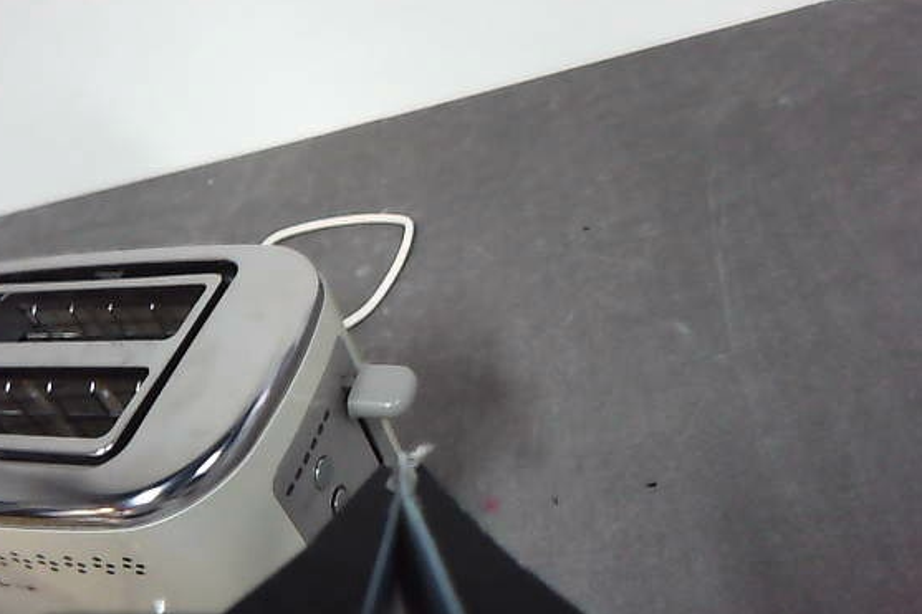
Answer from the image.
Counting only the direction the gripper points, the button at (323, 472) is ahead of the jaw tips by 15.5 centimeters.
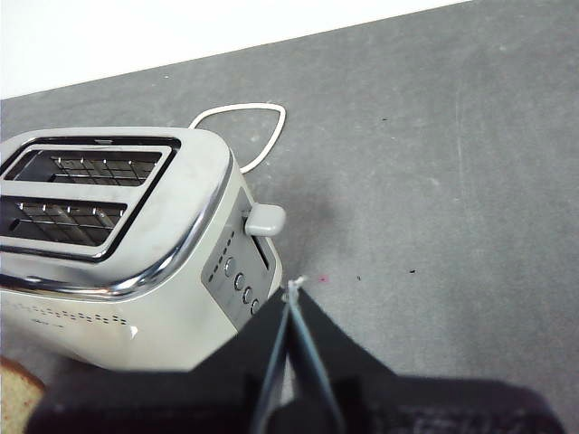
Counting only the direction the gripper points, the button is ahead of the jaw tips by 14.7 centimeters.
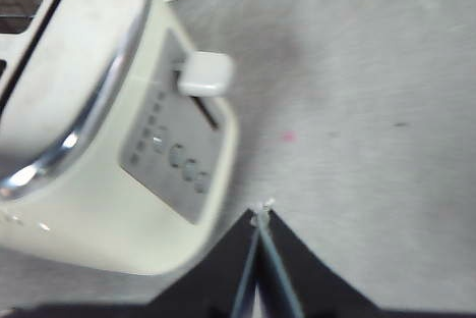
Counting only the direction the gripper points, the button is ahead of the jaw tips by 13.9 centimeters.
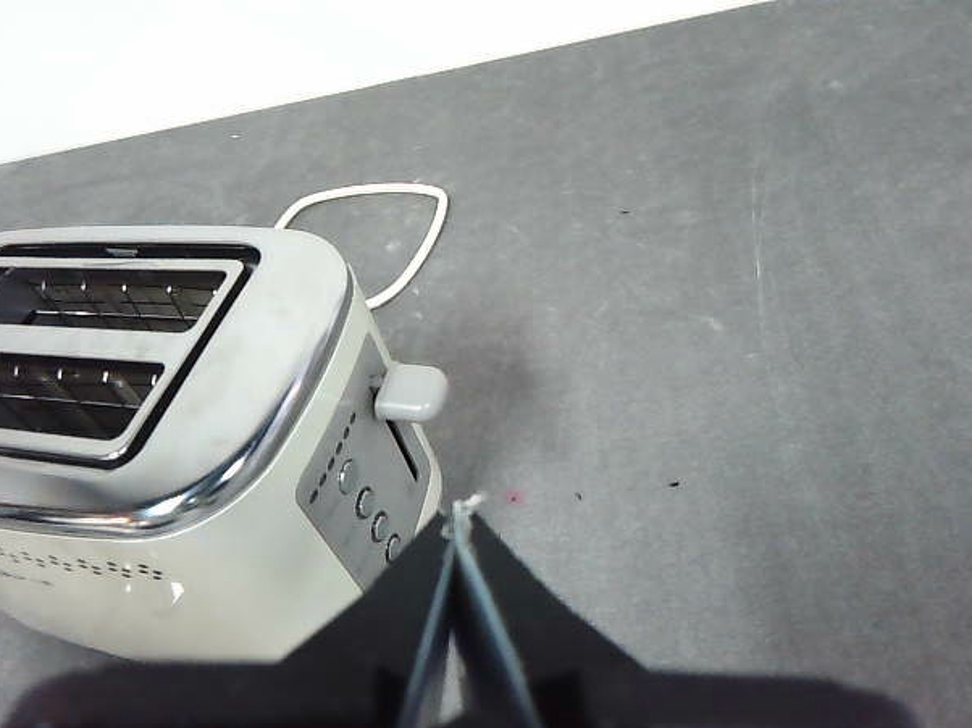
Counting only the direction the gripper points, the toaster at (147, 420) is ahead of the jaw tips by 12.4 centimeters.
